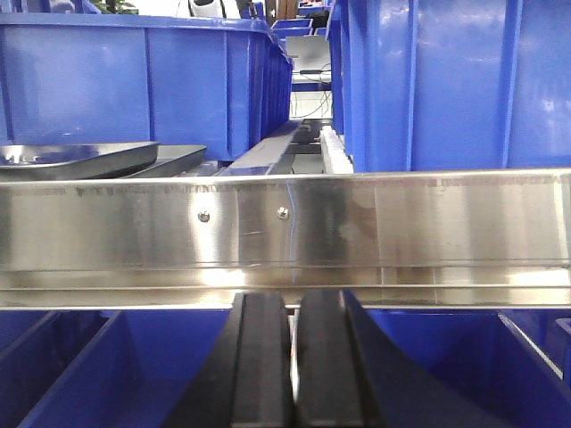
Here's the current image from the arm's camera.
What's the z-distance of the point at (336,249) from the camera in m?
0.307 metres.
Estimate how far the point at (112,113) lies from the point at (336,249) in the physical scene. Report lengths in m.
0.393 metres.
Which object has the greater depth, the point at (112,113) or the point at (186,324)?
The point at (186,324).
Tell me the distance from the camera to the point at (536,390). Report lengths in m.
0.732 metres.
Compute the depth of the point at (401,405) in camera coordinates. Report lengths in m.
0.066 metres.
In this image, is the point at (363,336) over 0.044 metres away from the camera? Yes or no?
Yes.
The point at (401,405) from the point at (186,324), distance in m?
0.867 metres.
